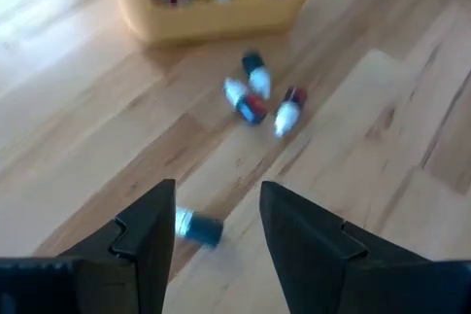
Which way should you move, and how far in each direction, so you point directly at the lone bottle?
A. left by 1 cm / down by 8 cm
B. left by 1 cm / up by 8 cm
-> A
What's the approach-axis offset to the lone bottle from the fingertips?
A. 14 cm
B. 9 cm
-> B
